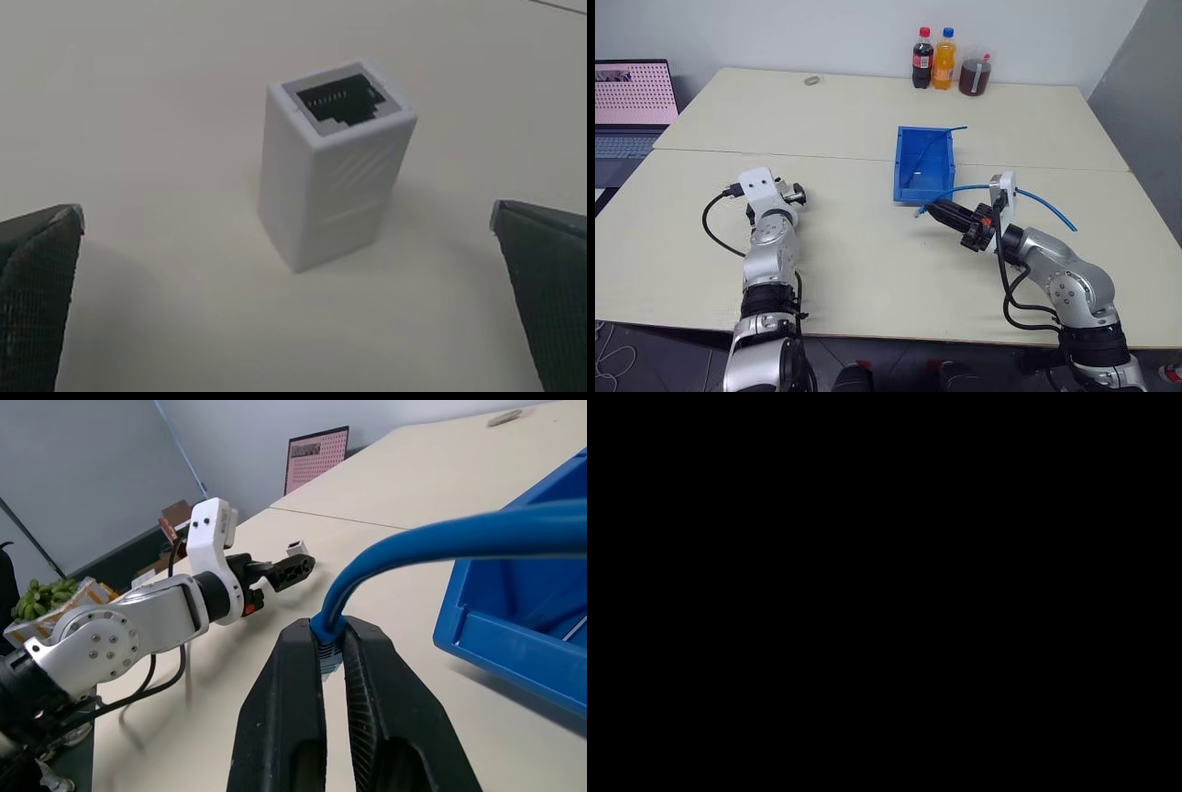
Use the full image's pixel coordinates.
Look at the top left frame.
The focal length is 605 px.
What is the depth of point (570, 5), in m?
0.189
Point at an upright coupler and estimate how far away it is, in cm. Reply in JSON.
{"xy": [332, 165], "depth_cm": 9.9}
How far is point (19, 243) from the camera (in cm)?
7.5
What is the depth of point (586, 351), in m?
0.073
